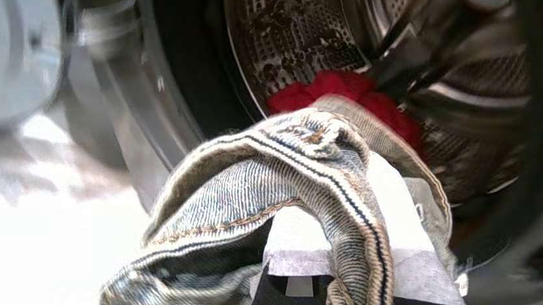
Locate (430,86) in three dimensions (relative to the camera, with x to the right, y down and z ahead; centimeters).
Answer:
(30.9, -12.7, 80.6)

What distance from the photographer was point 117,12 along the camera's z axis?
0.49 m

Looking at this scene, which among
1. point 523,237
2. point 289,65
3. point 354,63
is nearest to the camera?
point 523,237

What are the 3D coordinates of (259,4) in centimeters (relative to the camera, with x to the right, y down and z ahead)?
(-1.7, -21.7, 64.0)

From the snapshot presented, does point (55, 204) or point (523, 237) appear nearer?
point (523, 237)

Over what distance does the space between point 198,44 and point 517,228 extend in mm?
409

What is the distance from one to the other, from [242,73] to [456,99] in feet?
1.37

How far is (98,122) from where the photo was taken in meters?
0.86

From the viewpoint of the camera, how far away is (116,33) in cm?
50.0

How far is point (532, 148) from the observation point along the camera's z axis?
25.5cm

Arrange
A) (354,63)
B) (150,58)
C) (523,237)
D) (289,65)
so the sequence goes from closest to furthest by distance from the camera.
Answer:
(523,237) < (150,58) < (289,65) < (354,63)

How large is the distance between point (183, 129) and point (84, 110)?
0.38 metres

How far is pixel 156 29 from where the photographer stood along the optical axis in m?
0.48

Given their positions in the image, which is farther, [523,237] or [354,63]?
[354,63]

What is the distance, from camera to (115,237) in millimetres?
873

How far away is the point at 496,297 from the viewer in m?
0.34

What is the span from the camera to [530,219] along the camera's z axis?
28.2cm

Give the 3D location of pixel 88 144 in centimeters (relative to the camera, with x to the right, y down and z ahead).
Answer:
(-39.8, -1.6, 96.0)

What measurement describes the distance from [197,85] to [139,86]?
85 millimetres

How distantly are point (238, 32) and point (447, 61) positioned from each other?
1.417ft

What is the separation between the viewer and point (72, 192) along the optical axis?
92.9cm

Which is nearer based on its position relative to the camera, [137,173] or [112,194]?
[137,173]

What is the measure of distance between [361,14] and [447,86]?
0.726 ft
